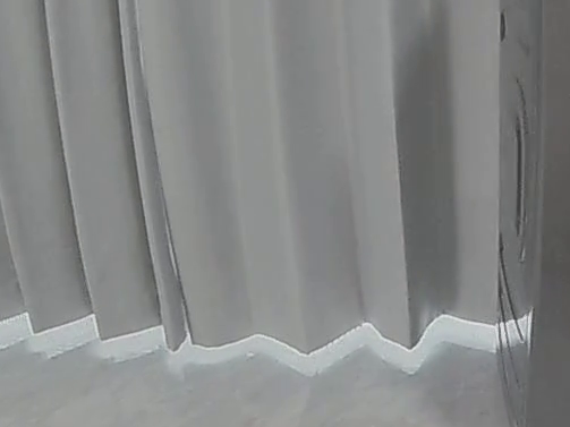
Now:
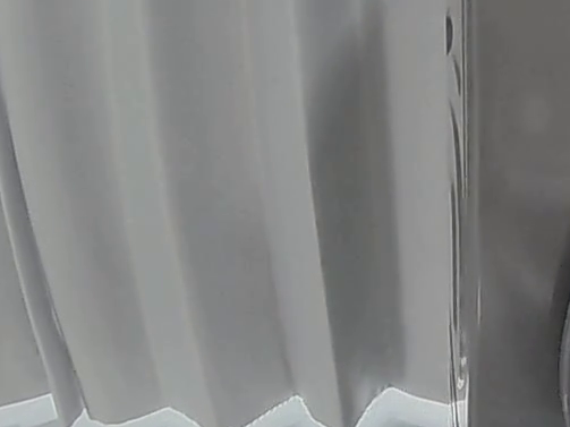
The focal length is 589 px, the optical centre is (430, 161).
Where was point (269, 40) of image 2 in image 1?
[366, 29]
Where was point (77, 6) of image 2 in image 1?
[207, 1]
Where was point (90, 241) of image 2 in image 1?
[208, 189]
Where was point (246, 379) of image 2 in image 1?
[329, 308]
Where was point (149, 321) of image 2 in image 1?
[251, 256]
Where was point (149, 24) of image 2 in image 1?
[274, 15]
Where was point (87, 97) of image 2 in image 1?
[213, 73]
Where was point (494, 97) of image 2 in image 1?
[555, 55]
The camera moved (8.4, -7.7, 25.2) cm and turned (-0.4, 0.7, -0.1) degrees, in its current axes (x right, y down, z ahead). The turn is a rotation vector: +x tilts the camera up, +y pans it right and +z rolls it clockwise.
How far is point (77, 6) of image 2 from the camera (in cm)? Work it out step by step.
In image 1: (207, 1)
Lens distortion: too large to triangulate
Depth ~ 73.6 cm
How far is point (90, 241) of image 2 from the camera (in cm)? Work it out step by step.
In image 1: (208, 189)
Lens distortion: too large to triangulate
Depth ~ 81.9 cm
